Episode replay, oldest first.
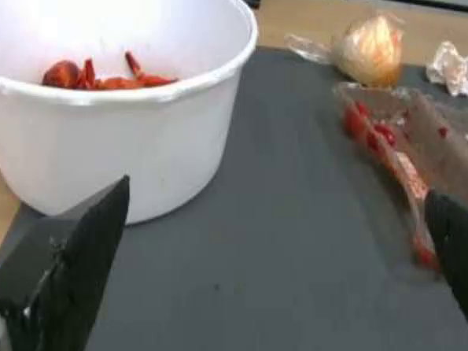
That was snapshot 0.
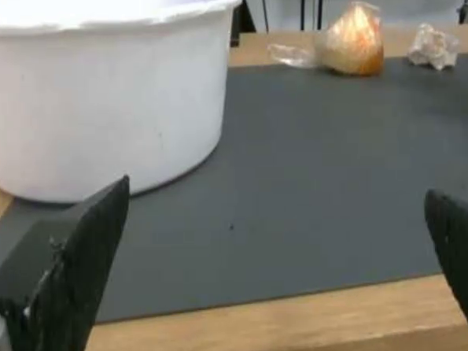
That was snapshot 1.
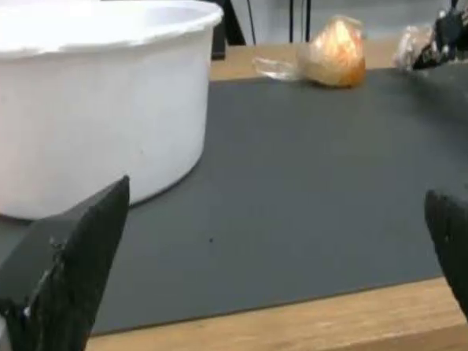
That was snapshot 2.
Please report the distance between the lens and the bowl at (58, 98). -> Approx. 21.8 cm.
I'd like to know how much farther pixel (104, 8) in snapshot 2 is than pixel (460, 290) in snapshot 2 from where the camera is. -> Approx. 30.6 cm.
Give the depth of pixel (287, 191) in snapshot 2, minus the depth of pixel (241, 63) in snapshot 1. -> -27.3 cm.
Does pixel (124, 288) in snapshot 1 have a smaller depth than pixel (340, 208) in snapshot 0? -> Yes.
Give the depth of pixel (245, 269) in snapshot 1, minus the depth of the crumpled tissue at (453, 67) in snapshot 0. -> -30.0 cm.
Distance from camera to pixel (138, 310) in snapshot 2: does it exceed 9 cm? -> Yes.
